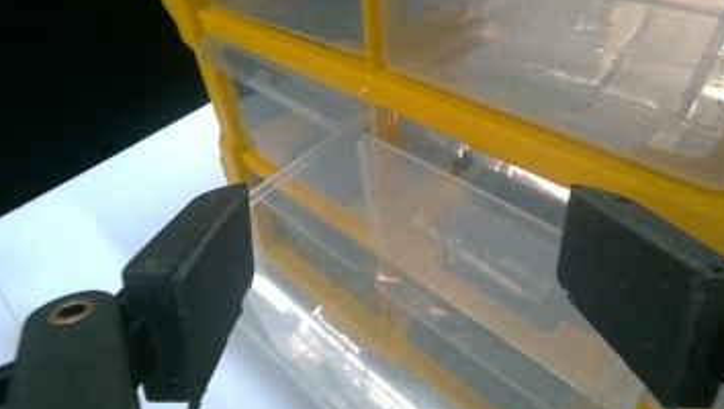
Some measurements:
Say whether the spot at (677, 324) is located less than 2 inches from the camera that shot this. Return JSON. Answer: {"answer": false}
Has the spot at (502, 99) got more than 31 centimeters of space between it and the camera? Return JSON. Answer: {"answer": false}
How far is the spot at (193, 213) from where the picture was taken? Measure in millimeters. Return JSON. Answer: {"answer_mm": 85}
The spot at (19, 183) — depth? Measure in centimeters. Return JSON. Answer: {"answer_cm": 50.3}
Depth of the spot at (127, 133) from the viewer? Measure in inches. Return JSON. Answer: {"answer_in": 23.2}
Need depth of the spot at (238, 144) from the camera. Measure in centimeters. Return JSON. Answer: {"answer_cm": 28.7}
